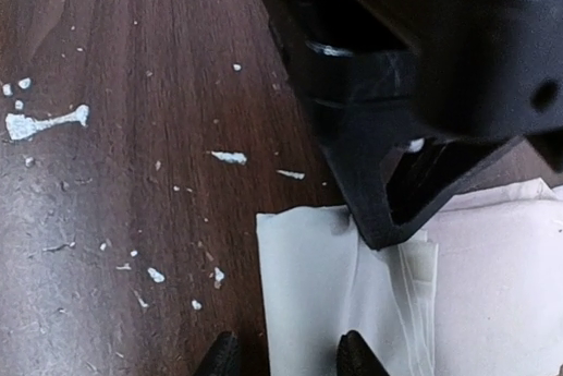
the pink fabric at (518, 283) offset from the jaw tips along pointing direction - 0.04m.
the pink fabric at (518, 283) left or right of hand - Right.
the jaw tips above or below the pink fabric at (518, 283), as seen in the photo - Below.
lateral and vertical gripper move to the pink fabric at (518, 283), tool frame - Right 0.10m; down 0.02m.
